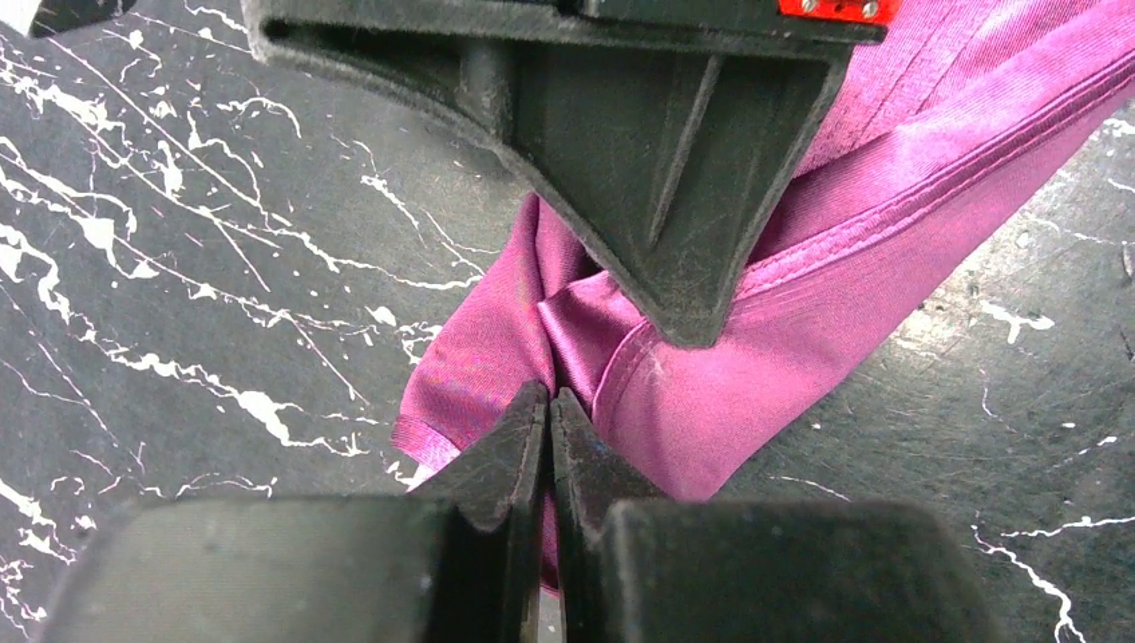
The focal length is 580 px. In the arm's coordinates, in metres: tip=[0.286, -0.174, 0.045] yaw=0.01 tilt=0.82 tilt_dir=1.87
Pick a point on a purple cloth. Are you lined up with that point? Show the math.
Purple cloth: at (995, 79)
Going straight down, the gripper lands at: (581, 373)
Error right in the image ≈ 0.103 m
Error up in the image ≈ 0.077 m
Image right, in the arm's axes = (cos(yaw), sin(yaw)) = (cos(0.01), sin(0.01)) = (1.000, 0.010)
Image up, in the arm's axes = (-sin(yaw), cos(yaw)) = (-0.010, 1.000)
Move = error right * image right + error up * image up = 0.103 * (1.000, 0.010) + 0.077 * (-0.010, 1.000) = (0.102, 0.078) m
New position = tip + move = (0.286, -0.174) + (0.102, 0.078) = (0.388, -0.096) m
Length of the move = sqrt(0.102^2 + 0.078^2) = 0.128 m
Lined up (within 0.02 m)? 0.128 >= 0.02, so no
